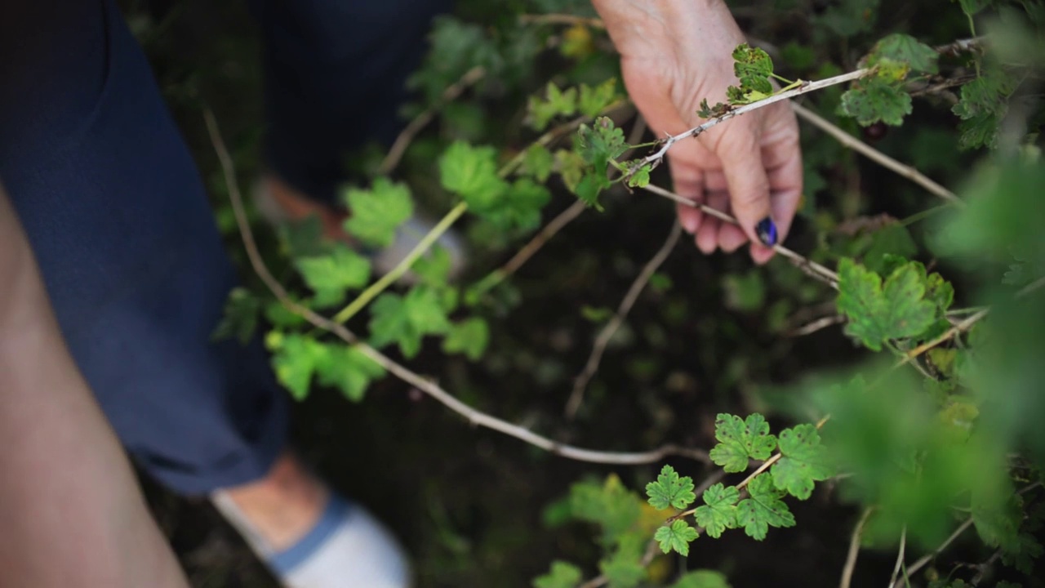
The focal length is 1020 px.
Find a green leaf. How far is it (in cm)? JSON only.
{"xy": [883, 304], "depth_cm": 47.0}
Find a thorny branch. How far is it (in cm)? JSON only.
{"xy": [409, 374], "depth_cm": 65.1}
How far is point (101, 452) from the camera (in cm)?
46.3
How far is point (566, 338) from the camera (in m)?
0.903
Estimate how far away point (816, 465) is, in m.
0.469
